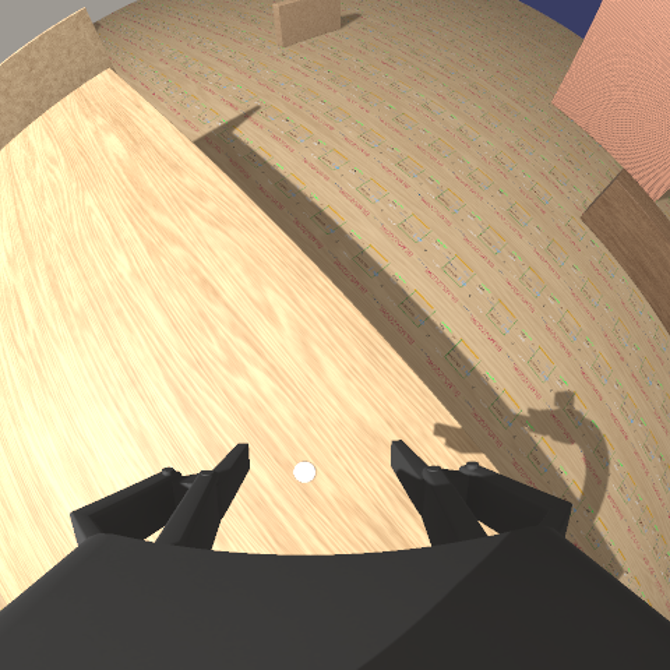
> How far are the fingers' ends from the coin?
9.8 inches
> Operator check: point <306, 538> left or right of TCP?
left
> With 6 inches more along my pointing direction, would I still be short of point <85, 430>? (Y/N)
Y
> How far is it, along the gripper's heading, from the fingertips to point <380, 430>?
9.6 inches
